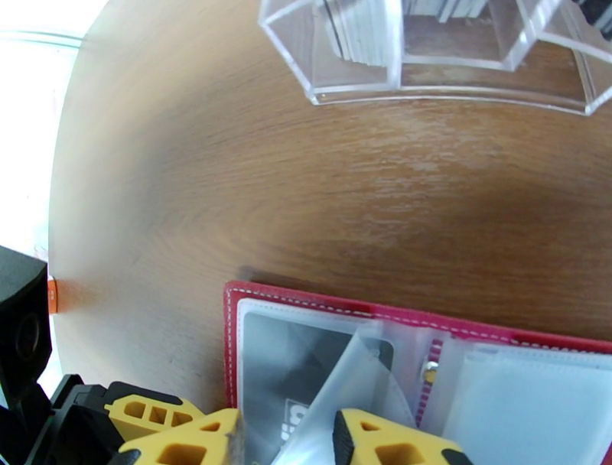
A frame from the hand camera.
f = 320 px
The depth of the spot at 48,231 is 40.3 cm.
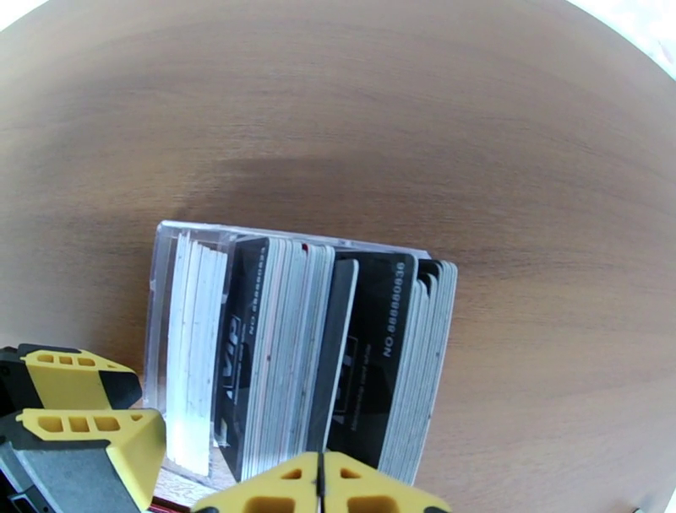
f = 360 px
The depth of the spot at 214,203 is 17.1 cm.
